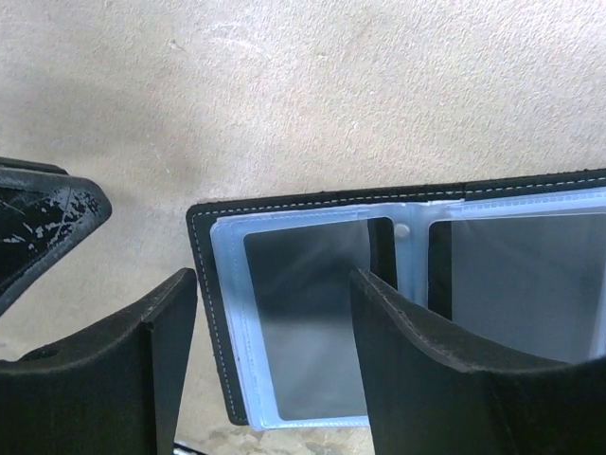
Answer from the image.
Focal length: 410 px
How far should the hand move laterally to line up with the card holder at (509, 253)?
82 mm right

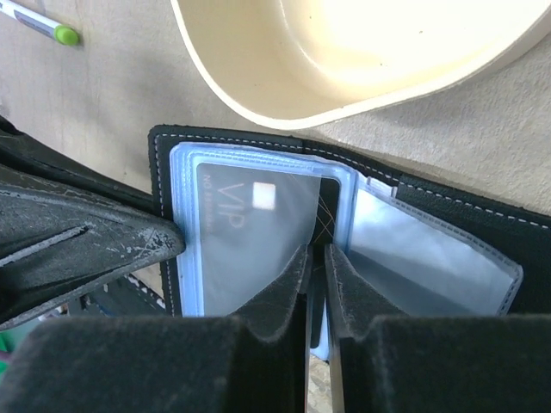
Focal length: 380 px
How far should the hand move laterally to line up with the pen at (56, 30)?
151 mm left

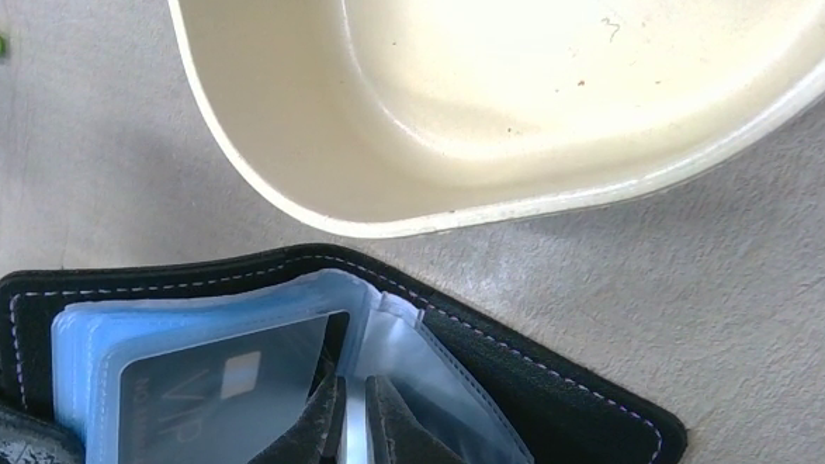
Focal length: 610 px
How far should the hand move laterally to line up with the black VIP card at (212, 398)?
31 mm left

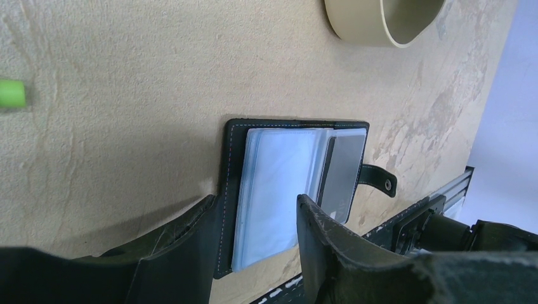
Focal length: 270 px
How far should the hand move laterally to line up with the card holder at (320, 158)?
43 mm right

